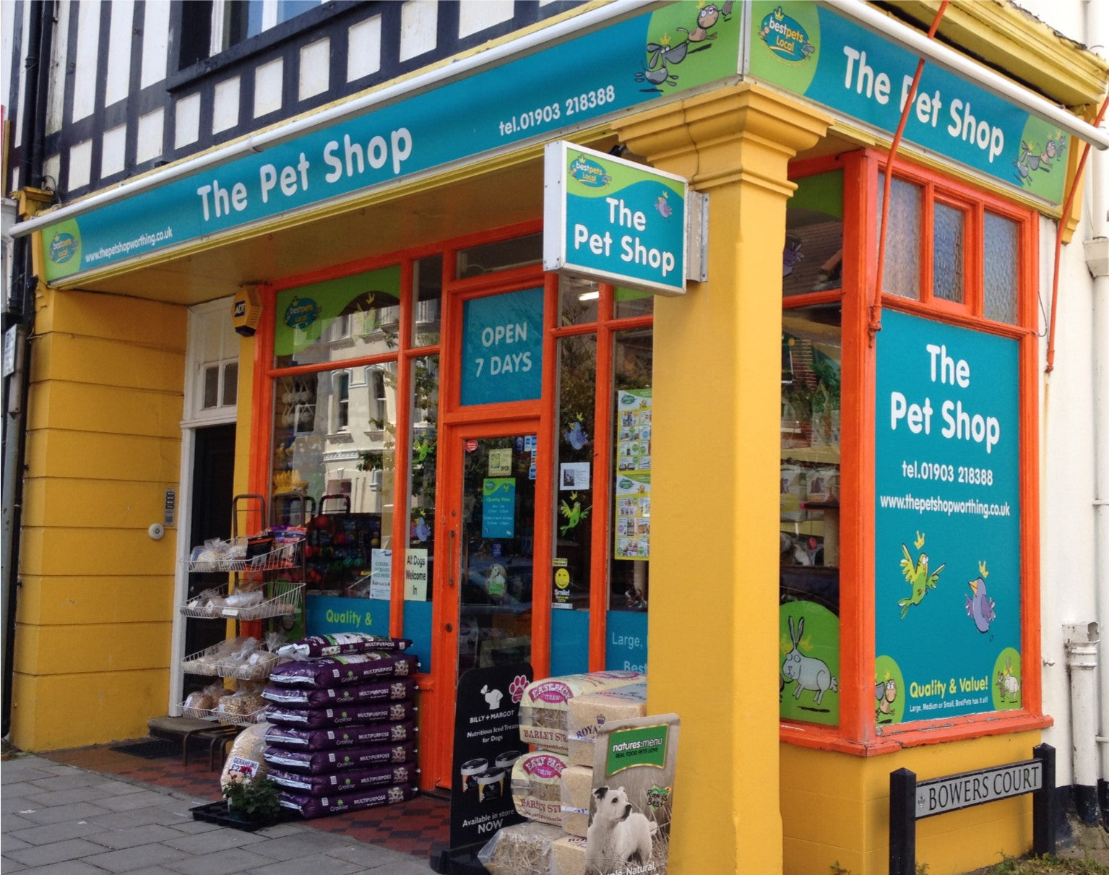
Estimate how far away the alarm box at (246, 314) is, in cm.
885.9
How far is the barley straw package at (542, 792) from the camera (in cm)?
552.3
